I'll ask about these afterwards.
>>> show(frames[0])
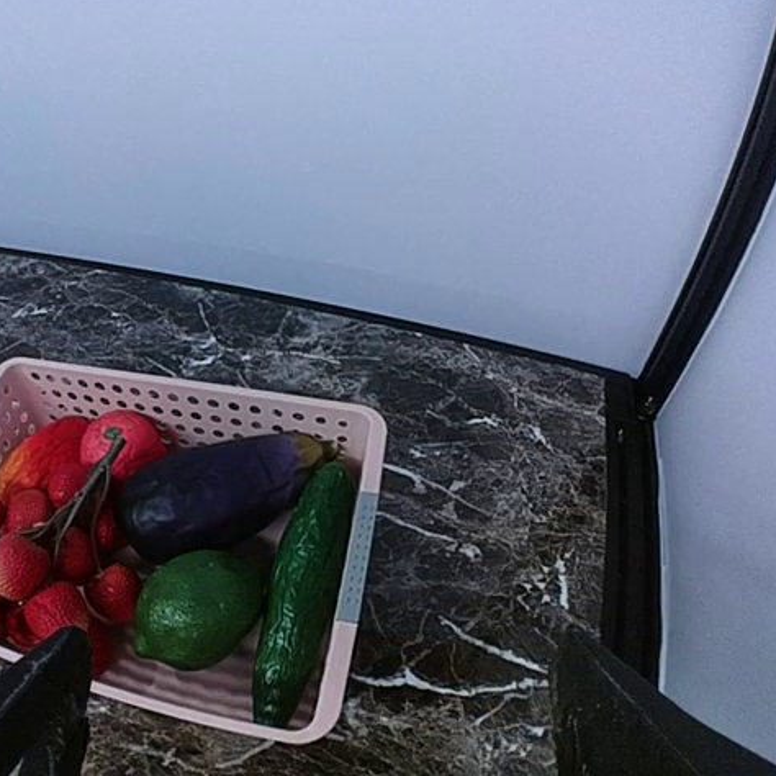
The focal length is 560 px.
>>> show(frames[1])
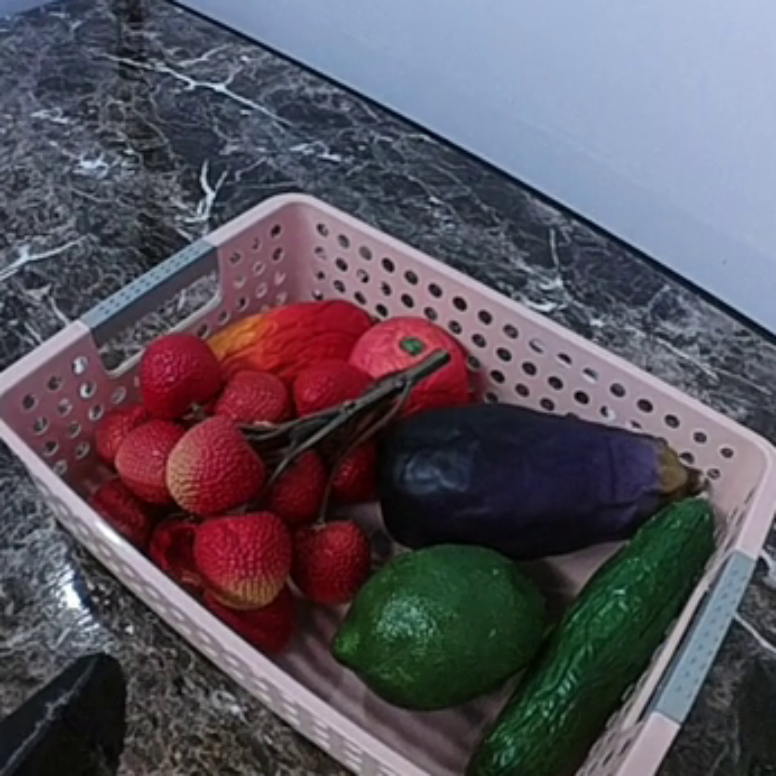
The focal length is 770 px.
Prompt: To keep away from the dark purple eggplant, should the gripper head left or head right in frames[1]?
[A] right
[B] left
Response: [B]

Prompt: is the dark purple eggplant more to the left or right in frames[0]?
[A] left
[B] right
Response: [A]

